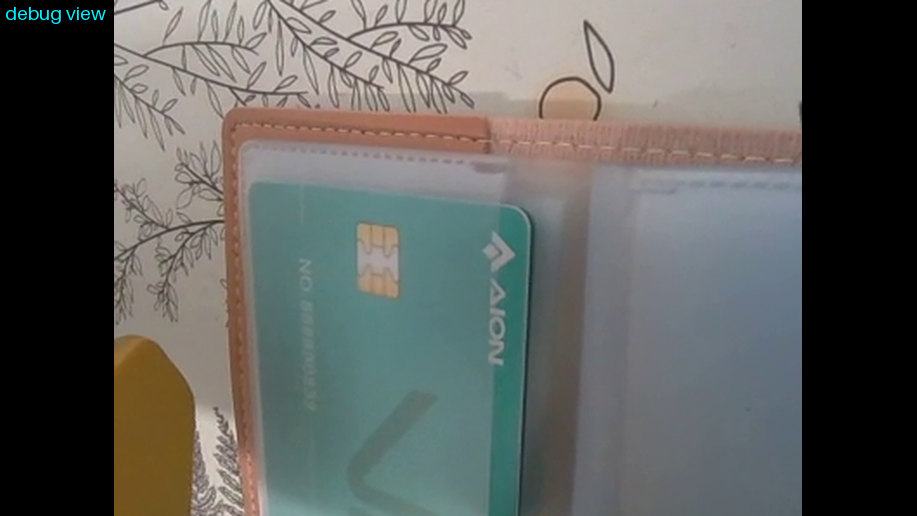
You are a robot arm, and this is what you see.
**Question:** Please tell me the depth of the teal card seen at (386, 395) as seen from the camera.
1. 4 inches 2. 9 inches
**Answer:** 1

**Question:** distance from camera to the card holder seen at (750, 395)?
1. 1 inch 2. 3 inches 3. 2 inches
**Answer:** 2

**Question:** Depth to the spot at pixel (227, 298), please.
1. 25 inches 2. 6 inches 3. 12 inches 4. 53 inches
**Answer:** 2

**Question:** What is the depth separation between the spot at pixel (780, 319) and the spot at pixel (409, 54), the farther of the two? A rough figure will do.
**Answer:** 1 inch

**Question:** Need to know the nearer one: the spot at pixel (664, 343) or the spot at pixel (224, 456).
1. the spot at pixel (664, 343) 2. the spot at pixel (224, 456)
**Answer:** 1

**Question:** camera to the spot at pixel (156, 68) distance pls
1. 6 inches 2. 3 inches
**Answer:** 1

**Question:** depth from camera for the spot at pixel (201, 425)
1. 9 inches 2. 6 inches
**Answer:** 2

